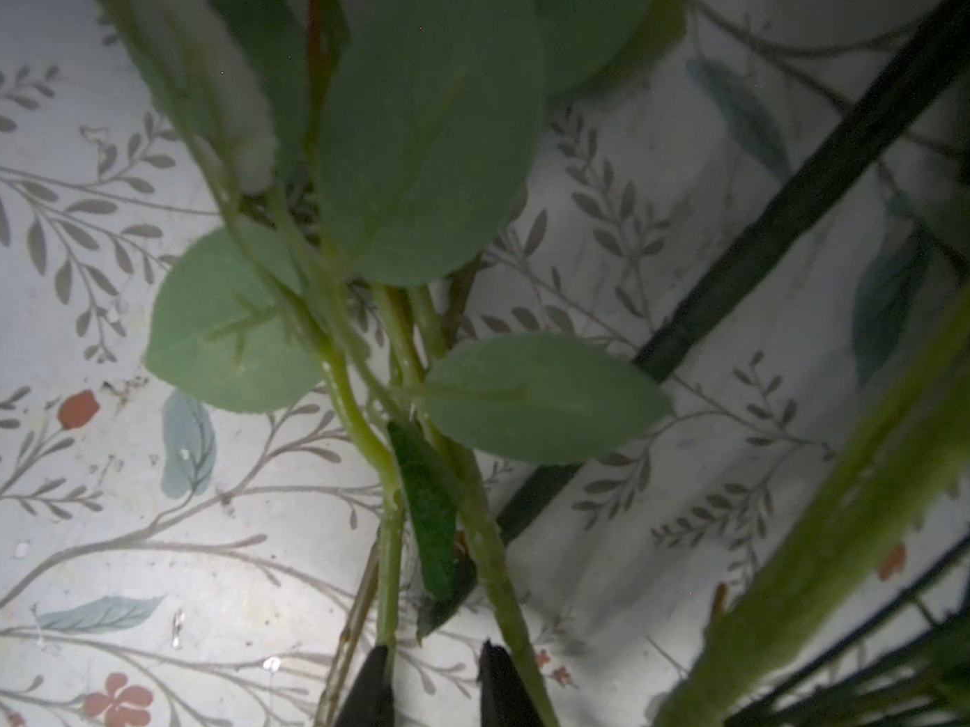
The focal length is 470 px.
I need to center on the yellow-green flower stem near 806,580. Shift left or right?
right
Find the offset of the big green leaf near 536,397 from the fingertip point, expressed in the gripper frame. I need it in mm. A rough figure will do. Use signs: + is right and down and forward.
+14, -59, -3
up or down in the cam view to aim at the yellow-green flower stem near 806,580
up
